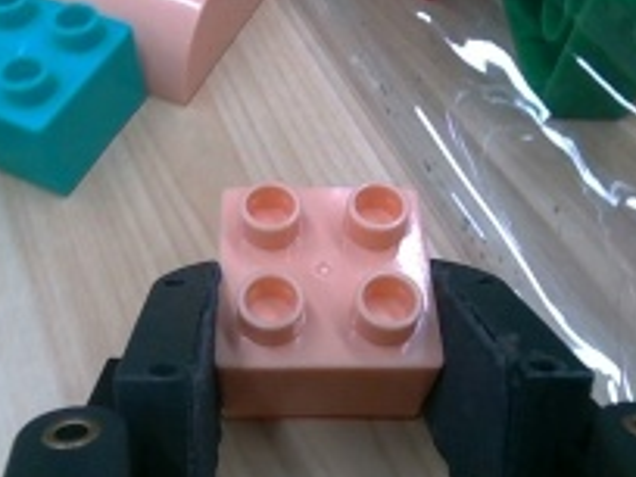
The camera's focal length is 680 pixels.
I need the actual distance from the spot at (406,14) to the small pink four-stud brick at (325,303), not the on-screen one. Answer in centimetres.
10.4 cm.
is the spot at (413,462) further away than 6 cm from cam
Yes.
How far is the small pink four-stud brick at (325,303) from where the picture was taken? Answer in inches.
3.3 in.
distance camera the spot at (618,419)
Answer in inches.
2.6 in.
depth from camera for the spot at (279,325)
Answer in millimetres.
78 mm.
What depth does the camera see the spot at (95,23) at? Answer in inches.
4.9 in.
